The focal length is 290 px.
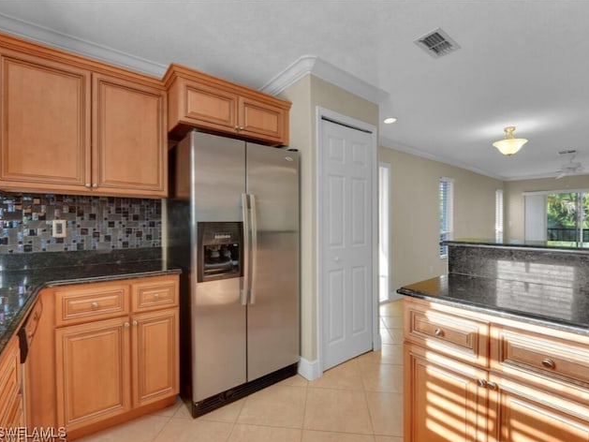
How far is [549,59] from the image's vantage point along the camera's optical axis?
2258mm

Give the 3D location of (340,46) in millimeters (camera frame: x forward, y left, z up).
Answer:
(2064, -327, 1246)

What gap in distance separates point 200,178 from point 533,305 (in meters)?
1.85

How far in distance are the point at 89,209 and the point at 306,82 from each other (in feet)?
6.40

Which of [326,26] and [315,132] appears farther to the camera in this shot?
[315,132]

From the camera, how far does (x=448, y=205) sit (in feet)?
19.2

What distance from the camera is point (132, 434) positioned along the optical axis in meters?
1.73

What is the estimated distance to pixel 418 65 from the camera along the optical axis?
2323 millimetres

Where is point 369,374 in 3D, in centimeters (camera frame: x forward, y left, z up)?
(245, -63, -129)

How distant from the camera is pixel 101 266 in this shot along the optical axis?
80.6 inches

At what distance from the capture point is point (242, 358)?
2080mm

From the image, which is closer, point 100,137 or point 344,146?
point 100,137

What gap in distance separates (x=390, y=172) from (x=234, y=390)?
3677 mm

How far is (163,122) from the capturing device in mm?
2160

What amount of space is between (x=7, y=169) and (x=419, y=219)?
508cm

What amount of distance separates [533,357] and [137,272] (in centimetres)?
205

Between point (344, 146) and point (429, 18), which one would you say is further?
point (344, 146)

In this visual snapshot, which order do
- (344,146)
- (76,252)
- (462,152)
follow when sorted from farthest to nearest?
(462,152)
(344,146)
(76,252)

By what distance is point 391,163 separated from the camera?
4549 millimetres

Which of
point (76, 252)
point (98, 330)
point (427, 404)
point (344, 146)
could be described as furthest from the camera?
point (344, 146)

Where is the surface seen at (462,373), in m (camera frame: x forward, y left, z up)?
(1.28, -0.74, -0.67)

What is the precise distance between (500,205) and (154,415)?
9.32 m

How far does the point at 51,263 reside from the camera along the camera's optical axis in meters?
1.98
